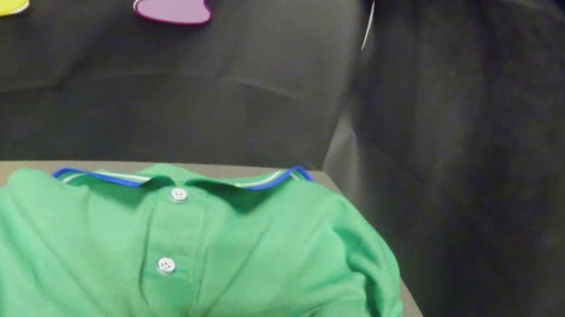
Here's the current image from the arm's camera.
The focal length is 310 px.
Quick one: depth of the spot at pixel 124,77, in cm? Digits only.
51.2
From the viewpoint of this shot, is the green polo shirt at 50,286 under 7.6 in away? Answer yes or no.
Yes.
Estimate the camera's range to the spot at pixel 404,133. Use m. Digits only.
0.545
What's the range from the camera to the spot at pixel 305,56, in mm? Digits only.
599
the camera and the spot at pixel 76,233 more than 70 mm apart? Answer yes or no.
Yes.
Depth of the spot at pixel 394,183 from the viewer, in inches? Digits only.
22.3
